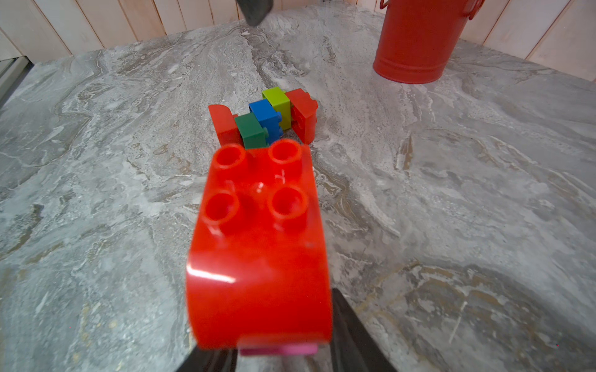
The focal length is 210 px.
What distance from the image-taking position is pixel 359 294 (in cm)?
12.9

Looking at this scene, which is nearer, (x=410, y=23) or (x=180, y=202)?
(x=180, y=202)

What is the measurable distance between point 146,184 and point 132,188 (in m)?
0.013

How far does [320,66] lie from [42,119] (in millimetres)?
395

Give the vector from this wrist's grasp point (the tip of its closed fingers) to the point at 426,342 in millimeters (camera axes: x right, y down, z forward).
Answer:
(76, 30, 17)

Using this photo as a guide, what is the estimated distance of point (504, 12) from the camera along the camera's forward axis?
1.054 ft

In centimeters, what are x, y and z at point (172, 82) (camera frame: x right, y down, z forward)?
(-17.5, -14.5, 32.2)

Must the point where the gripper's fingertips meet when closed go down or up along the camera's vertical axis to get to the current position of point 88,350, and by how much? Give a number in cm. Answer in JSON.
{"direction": "down", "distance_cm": 4.0}

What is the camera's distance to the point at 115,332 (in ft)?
0.408

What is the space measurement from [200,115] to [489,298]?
30.3cm

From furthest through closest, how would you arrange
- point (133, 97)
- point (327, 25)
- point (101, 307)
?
1. point (327, 25)
2. point (133, 97)
3. point (101, 307)

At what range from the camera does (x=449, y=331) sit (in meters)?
0.115

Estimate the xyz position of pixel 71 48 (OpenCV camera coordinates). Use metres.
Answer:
(-0.456, -0.268, 0.441)

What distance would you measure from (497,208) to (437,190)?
41mm

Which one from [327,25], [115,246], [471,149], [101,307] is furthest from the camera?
[327,25]

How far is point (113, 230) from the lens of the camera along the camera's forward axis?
167mm

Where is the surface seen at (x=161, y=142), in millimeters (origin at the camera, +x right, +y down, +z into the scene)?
(-139, -42, 233)

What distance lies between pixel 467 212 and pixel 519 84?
0.233m

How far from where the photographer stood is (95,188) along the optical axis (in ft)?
0.645

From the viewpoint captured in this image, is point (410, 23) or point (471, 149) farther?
point (410, 23)

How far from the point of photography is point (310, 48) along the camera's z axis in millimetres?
376

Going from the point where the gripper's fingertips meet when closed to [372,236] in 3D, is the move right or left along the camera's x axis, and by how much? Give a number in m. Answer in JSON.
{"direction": "right", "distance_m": 0.062}

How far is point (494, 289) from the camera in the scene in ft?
0.413

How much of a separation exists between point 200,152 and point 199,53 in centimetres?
27.1

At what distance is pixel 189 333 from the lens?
12.2 cm

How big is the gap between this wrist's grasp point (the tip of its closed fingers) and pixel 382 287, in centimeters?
7.0

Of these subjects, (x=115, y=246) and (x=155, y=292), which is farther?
(x=115, y=246)
